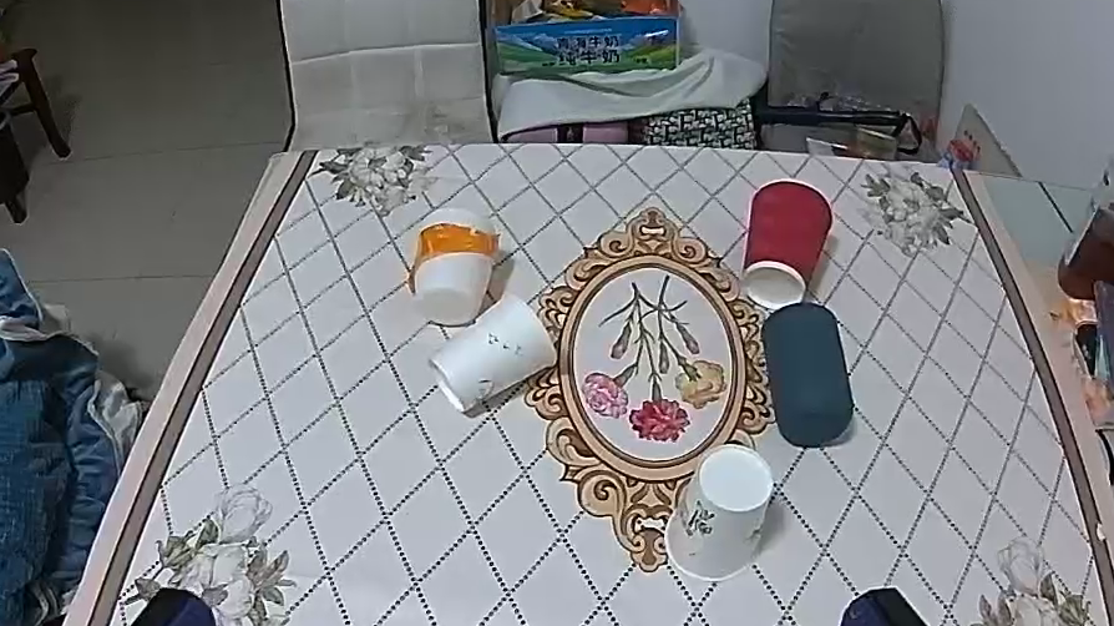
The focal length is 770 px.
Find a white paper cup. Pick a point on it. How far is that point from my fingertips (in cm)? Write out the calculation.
Where the fingertips would meet: at (523, 568), depth: about 13.1 cm
White paper cup: at (722, 511), depth: about 49.0 cm
Ahead = object depth - fingertip depth = 49.0 - 13.1 = 35.9 cm
Right of the fingertips: about 13.1 cm
Down from the fingertips: about 6.0 cm
Straight-line distance = sqrt(ahead^2 + right^2 + down^2) = sqrt(35.9^2 + 13.1^2 + 6.0^2) = 38.7 cm
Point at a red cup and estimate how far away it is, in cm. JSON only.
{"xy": [784, 243], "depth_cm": 69.4}
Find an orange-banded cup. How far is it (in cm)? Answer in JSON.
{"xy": [454, 268], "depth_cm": 68.1}
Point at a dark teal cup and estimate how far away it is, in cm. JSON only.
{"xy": [809, 374], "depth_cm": 59.7}
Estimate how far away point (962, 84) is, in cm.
134.1
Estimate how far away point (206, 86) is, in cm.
254.4
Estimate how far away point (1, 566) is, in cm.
85.1
